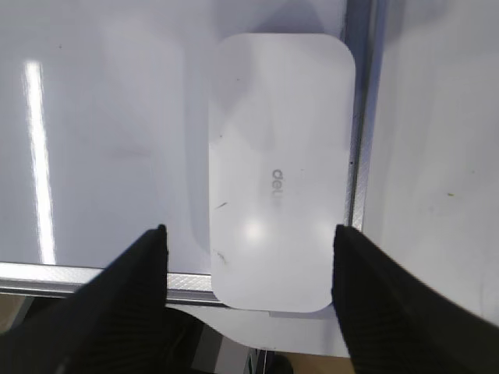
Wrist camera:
### Is the eraser located at [281, 172] less than 0.023 m from the gripper's fingertips? True or false?
False

